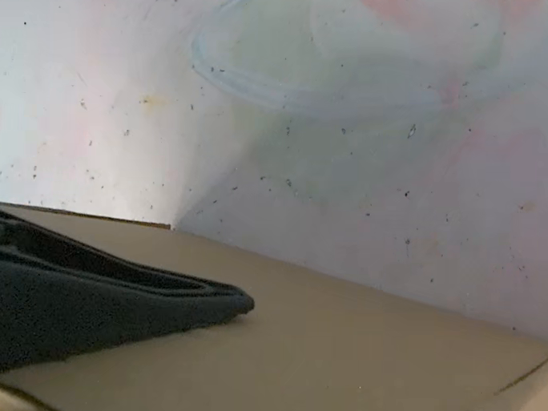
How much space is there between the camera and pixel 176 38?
0.462m

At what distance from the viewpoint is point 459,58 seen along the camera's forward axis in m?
0.315

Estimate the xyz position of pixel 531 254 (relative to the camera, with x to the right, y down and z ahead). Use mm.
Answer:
(137, 25, 265)

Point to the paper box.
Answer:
[332,386]

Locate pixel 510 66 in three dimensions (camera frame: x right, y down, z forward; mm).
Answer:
(138, -77, 293)

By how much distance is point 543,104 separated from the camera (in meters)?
0.277

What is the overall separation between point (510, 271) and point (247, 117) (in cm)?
21.3

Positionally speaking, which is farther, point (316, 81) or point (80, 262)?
point (316, 81)

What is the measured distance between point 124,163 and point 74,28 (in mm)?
142

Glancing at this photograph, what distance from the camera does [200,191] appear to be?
1.361ft

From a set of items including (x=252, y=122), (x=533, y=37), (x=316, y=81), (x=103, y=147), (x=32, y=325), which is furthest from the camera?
(x=103, y=147)

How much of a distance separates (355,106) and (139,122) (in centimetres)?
18.6

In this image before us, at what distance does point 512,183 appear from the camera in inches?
10.99

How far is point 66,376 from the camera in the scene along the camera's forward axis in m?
0.126

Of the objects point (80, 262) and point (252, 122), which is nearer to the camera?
point (80, 262)

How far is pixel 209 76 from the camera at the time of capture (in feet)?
1.420

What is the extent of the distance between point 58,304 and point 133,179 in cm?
33.4

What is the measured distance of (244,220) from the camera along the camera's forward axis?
1.266 feet
